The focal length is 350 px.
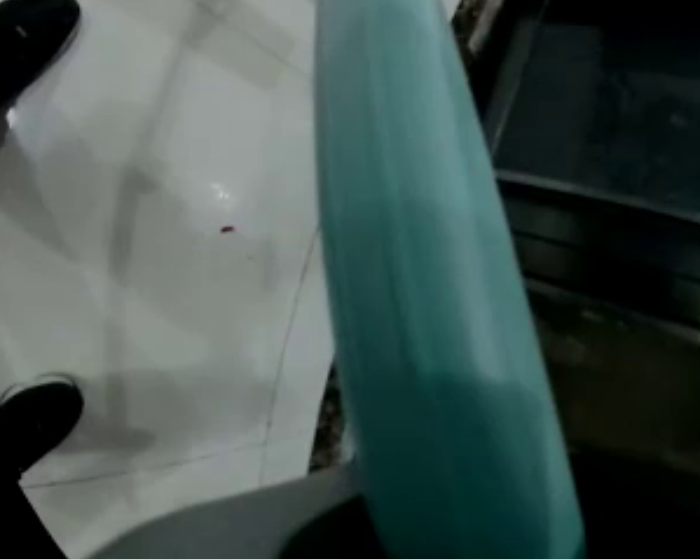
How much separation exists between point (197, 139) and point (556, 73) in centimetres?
86.0

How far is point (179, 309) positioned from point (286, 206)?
26.5 cm

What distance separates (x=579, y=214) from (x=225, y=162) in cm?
72.7

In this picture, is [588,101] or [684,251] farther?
[588,101]

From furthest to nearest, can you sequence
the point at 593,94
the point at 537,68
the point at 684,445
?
the point at 537,68
the point at 593,94
the point at 684,445

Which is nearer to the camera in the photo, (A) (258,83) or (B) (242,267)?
(A) (258,83)

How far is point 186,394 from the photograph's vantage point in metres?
0.660

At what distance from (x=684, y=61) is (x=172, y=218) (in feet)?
3.756

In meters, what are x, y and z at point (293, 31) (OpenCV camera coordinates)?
(-0.128, -0.433, 0.591)

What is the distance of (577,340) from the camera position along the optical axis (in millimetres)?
649

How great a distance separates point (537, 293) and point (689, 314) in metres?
0.346

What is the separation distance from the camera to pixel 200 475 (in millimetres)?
704

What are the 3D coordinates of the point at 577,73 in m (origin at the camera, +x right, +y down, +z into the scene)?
(0.549, -0.566, 0.718)

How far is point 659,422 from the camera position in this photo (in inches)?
19.74

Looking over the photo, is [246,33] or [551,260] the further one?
[551,260]

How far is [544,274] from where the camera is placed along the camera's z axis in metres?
0.725

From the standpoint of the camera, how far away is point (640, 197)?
1.804 feet

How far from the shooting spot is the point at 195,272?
631 millimetres

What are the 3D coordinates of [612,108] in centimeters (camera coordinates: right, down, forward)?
(59.7, -43.7, 64.2)

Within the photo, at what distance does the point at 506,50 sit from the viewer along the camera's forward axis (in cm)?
88.0

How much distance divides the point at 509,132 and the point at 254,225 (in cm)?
66.9

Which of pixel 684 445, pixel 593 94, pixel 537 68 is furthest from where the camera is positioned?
pixel 537 68

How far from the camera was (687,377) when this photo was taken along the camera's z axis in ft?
1.550
